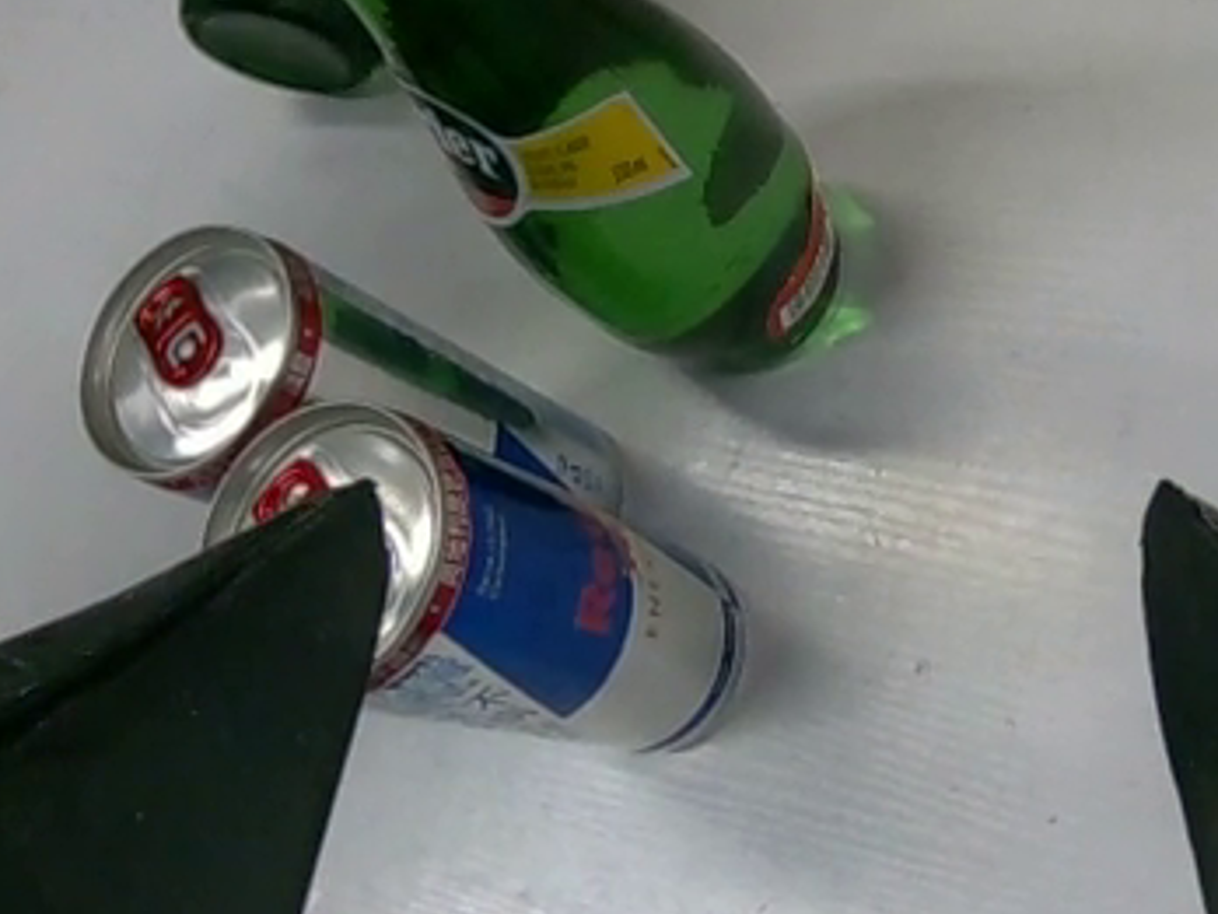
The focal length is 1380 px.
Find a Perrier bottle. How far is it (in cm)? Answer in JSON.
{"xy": [624, 155], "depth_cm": 27.1}
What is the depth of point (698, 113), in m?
0.284
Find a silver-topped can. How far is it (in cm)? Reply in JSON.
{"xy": [540, 618], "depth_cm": 25.6}
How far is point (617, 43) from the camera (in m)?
0.265
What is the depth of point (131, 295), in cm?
26.7
